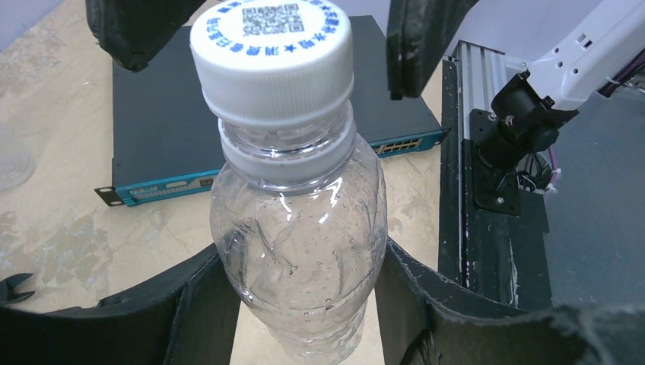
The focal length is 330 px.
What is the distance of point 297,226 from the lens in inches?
3.25

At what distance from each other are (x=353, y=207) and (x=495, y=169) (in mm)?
484

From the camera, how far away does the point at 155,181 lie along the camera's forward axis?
1.254ft

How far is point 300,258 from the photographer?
87 millimetres

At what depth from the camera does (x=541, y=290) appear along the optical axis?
420mm

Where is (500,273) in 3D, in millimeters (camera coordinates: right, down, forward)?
(227, 117, 426)

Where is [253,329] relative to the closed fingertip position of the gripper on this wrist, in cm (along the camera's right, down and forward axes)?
(-7.2, 13.4, 20.7)

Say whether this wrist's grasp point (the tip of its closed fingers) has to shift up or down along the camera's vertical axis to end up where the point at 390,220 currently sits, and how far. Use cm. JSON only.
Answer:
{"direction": "down", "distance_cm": 2.5}

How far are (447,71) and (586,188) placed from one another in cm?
31.4

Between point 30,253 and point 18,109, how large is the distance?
22.6cm

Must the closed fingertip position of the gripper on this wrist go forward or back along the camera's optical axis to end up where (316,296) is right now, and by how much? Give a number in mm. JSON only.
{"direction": "back", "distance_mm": 53}

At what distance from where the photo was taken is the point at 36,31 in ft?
1.754

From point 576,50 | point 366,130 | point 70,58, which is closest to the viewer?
point 576,50

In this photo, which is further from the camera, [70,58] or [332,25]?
[70,58]

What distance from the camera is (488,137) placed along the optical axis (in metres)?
0.495

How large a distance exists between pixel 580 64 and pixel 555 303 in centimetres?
28.9

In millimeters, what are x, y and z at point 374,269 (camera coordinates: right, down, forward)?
(15, 27, 105)

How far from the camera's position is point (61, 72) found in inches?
19.61

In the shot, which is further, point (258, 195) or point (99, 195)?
point (99, 195)

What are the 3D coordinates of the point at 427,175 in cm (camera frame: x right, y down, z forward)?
(15.3, -1.3, 49.9)

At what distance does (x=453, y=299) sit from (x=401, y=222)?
385 millimetres

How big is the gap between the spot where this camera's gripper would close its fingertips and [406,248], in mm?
311

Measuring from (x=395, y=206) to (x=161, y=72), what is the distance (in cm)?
38.6

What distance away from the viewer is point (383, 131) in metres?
0.475

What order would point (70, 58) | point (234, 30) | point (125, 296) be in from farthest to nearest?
point (70, 58)
point (125, 296)
point (234, 30)

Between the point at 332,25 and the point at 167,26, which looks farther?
the point at 167,26

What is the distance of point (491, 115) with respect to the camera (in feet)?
1.862
